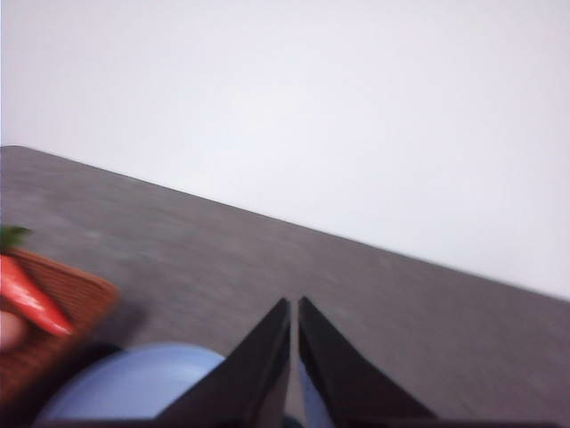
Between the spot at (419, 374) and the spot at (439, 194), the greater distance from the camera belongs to the spot at (439, 194).
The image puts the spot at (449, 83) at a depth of 586 mm.
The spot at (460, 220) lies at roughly 664 mm from the camera.
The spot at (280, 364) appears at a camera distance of 91 mm.
